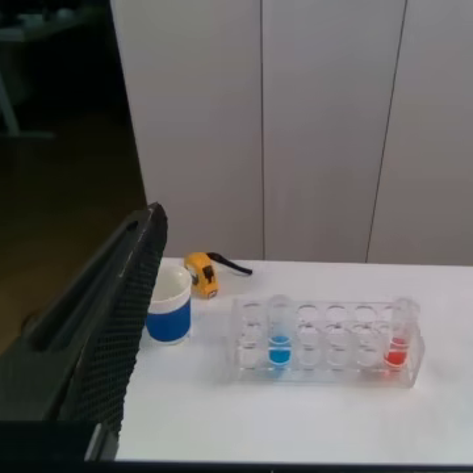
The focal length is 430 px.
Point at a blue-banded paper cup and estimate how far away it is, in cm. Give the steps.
Location: (170, 310)
Opposite edges: (167, 342), (170, 266)
Size in pixels = √((170 - 167)² + (342 - 266)²) = 76 px
Physical size ≈ 10.3 cm
Depth = focal length · physical size / size in pixels = 430 · 10.3 / 76 = 58.3 cm
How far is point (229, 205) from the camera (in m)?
1.444
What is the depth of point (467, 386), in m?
0.533
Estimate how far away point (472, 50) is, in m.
1.058
